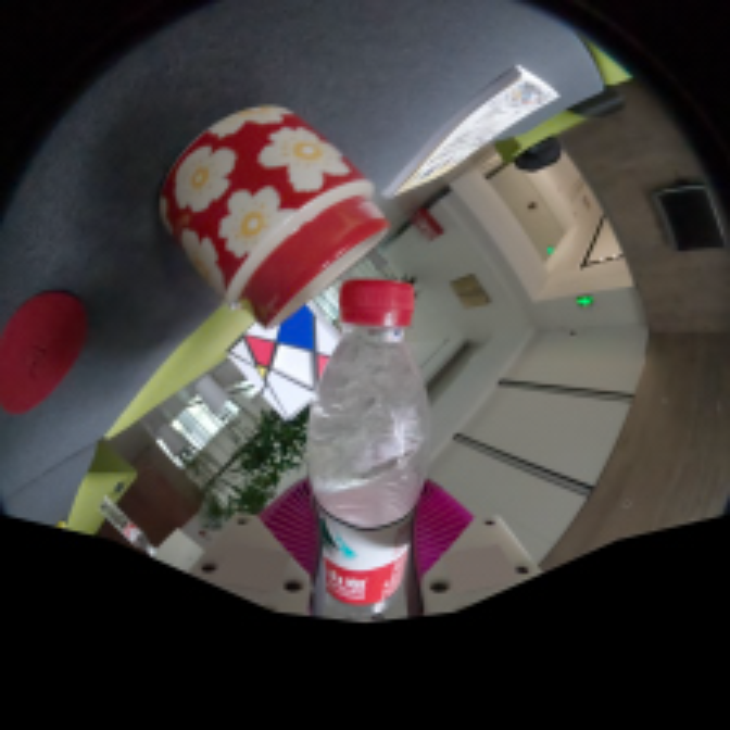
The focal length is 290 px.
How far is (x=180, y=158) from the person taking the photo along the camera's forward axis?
0.228 feet

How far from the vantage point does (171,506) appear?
10.051 ft

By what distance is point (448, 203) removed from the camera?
414.5 cm

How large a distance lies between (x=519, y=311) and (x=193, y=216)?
5.44 metres

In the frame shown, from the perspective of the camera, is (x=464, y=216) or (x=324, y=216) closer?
(x=324, y=216)

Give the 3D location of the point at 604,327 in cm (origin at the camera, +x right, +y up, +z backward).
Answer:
(373.2, 57.1, -321.0)

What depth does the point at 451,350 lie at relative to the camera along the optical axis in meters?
6.56

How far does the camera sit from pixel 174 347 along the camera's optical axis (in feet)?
0.97

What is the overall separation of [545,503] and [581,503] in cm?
42.5

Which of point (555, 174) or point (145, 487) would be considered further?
point (555, 174)

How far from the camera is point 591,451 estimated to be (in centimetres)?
216.7

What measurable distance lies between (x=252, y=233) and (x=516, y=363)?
5.09 m

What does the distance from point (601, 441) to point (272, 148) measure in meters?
3.40

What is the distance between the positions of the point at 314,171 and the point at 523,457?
3.60m

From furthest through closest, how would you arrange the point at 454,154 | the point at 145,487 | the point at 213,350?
the point at 145,487 → the point at 213,350 → the point at 454,154

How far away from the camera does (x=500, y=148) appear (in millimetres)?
1251

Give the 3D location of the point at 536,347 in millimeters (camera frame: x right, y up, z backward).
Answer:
(2980, 298, -4341)

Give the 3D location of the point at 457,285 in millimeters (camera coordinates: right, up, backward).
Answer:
(1865, 1594, -5405)

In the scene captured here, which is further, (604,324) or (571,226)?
(571,226)

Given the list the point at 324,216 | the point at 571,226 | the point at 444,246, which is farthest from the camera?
the point at 571,226

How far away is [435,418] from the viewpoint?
15.870 ft

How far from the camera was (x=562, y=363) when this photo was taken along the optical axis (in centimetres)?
352.6

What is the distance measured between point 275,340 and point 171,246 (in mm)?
467
